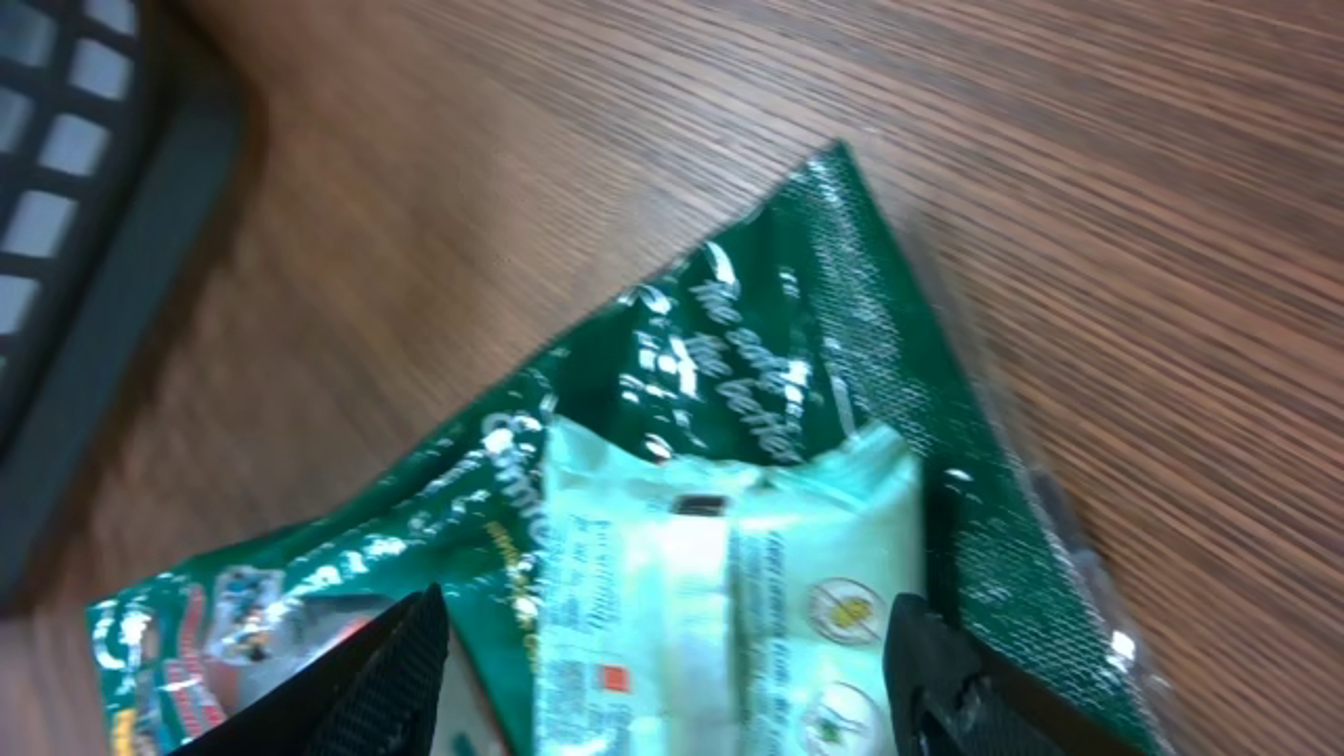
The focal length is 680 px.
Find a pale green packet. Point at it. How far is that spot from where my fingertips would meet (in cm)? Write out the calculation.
Where the fingertips would meet: at (663, 626), depth: about 9.5 cm
Pale green packet: at (729, 570), depth: about 11.2 cm
Forward = object depth - fingertip depth = 11.2 - 9.5 = 1.7 cm
Right of the fingertips: about 1.1 cm
Down from the fingertips: about -0.3 cm
Straight-line distance = sqrt(forward^2 + right^2 + down^2) = sqrt(1.7^2 + 1.1^2 + (-0.3)^2) = 2.0 cm
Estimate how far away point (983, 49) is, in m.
0.144
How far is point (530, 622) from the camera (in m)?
0.155
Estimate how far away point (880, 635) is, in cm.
10.5
